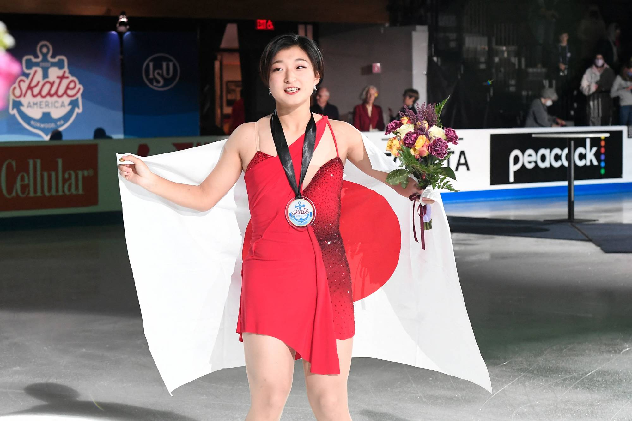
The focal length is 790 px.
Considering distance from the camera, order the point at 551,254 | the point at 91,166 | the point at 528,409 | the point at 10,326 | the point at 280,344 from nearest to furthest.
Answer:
the point at 280,344 → the point at 528,409 → the point at 10,326 → the point at 551,254 → the point at 91,166

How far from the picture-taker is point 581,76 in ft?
65.9

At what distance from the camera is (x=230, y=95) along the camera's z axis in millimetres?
18391

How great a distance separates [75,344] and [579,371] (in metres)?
3.31

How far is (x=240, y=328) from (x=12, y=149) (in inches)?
366

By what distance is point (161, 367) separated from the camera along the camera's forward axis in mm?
3291

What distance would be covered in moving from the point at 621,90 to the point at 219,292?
15613 millimetres

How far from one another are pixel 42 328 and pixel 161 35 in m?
12.8

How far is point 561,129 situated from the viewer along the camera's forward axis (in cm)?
1505

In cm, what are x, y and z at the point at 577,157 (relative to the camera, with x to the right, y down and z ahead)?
(497, -100, 1494)

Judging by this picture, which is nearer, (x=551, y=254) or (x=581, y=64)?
(x=551, y=254)

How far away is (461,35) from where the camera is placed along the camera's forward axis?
1942 cm

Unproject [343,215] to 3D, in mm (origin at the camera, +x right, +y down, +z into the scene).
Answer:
(115, 20, 3301)

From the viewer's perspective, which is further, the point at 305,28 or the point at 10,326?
the point at 305,28

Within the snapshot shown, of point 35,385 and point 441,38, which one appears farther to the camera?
point 441,38

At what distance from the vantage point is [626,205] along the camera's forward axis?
43.7ft

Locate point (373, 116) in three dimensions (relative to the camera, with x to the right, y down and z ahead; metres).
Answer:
(1.06, -1.73, 14.50)

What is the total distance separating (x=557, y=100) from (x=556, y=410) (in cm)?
1689

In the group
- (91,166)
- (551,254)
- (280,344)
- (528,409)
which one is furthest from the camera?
(91,166)

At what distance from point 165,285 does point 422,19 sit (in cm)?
1682

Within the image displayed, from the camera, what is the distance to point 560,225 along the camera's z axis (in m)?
11.1

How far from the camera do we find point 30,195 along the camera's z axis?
11320mm

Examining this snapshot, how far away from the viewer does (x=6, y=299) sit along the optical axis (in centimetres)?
689
